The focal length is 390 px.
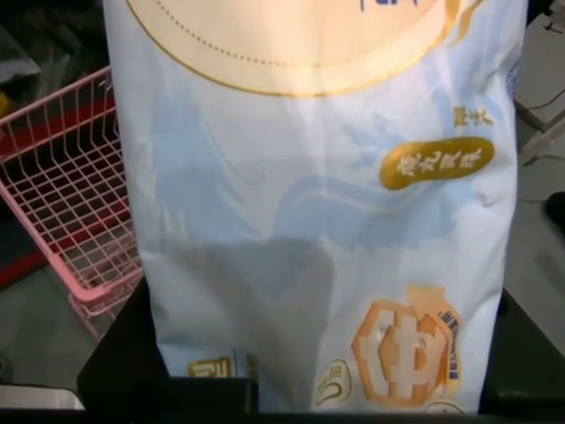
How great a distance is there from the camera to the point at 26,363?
101.3cm

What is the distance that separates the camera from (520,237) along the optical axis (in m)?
1.526

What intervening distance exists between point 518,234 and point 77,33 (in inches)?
63.67

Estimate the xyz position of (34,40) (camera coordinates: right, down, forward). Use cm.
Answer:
(-52.7, -36.5, 80.7)

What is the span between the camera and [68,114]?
814 millimetres

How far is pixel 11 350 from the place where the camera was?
1013mm

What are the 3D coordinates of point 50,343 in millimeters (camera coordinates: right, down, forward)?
(-638, 361, 1044)

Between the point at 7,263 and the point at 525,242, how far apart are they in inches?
69.68

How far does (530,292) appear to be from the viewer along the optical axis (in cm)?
142.6

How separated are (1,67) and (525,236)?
5.718 feet

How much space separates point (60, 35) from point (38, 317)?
741 mm

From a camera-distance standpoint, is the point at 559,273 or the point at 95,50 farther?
the point at 559,273

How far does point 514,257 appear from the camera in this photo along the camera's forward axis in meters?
1.472

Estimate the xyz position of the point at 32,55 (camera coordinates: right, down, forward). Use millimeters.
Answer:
(-516, -322, 782)

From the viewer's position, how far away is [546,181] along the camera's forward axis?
1686mm

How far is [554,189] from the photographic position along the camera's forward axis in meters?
1.674

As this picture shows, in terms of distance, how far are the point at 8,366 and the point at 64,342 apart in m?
0.138

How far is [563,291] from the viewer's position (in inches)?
57.56

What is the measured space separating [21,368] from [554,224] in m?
1.935
